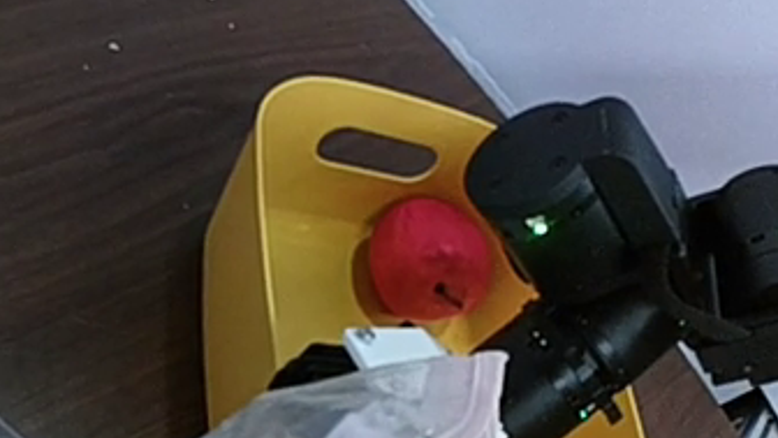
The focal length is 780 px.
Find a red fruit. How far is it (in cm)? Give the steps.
Pixel: (429, 249)
Endpoints: (369, 259), (492, 259)
Apparent size = 492 − 369 = 123 px
True size ≈ 7.8 cm
Depth = focal length × true size ÷ apparent size = 780 × 7.8 ÷ 123 = 49.5 cm
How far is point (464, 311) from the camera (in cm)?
49.0
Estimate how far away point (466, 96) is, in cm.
68.2
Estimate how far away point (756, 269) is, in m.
0.252
